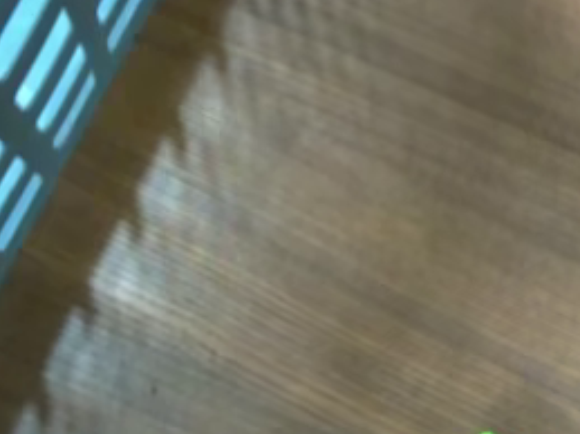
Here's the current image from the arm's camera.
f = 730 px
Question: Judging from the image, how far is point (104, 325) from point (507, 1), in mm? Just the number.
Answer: 210

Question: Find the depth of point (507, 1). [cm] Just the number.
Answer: 30.4

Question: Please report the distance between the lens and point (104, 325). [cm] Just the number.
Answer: 28.1

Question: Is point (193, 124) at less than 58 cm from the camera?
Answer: yes

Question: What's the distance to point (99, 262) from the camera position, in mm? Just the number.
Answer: 285

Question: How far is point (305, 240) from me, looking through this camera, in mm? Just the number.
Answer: 286

